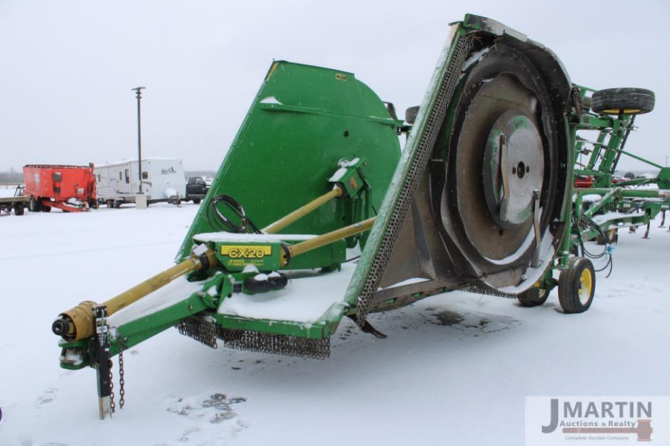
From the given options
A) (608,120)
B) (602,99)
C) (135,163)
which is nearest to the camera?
(608,120)

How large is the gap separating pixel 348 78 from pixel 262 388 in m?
3.22

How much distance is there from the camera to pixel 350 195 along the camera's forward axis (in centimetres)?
490

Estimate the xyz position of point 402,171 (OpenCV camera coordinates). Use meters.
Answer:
(0.41, -0.32, 3.23)

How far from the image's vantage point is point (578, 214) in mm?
6488

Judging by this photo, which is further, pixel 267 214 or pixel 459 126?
pixel 267 214

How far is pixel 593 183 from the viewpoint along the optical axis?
10414 mm

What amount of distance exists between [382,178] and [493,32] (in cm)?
205

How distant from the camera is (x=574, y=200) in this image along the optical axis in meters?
7.65

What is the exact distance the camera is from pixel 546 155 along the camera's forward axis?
4691mm

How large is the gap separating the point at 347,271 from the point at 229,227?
116cm

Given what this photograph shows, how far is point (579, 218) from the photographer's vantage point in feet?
21.9

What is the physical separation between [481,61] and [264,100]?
1.85m

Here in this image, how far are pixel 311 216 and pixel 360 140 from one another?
975mm

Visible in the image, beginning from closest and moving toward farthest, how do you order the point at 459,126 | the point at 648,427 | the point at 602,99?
the point at 648,427 < the point at 459,126 < the point at 602,99

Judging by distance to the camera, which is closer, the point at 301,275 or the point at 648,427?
the point at 648,427

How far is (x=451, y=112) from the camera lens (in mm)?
3691

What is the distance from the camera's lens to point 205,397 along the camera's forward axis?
121 inches

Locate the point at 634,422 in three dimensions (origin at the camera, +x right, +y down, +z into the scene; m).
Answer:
(1.63, 1.08, 2.84)

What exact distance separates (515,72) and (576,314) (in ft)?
7.79

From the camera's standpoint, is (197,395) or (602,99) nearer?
(197,395)

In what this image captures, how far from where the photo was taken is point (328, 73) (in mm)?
5062

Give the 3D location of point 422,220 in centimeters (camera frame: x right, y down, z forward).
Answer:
(62, -2, 372)
